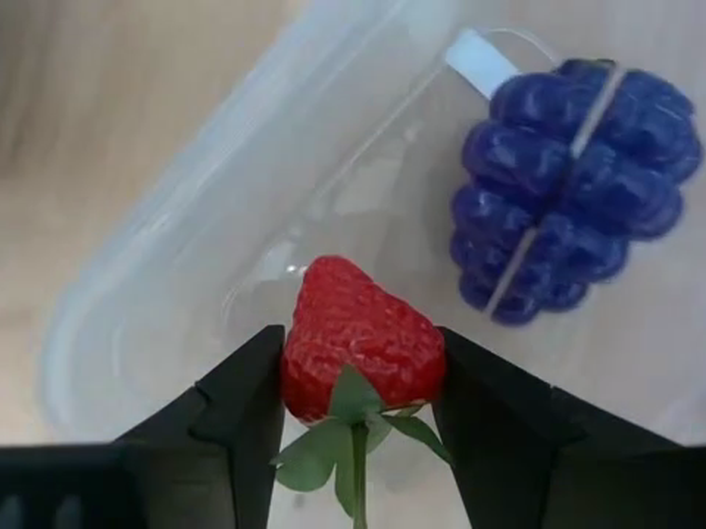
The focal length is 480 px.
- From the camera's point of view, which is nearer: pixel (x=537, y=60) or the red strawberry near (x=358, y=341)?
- the red strawberry near (x=358, y=341)
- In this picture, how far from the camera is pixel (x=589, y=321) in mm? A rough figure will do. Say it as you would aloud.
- one hundred forty-nine millimetres
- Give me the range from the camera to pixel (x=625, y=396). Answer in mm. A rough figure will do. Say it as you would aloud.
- one hundred fifty-one millimetres
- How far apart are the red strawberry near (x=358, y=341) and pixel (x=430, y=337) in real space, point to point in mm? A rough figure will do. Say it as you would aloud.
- fifteen millimetres
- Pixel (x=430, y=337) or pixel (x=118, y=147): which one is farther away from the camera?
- pixel (x=118, y=147)
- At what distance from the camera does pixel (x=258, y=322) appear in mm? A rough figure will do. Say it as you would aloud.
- one hundred forty-three millimetres
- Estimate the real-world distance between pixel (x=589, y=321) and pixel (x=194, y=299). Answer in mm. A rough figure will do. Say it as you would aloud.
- one hundred twenty millimetres
